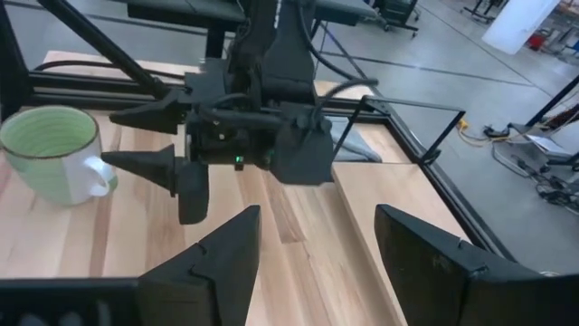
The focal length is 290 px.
The green mug at (49, 134) lies roughly 379 millimetres from the fingertips.
The handle at (93, 161) lies roughly 320 millimetres from the fingertips.
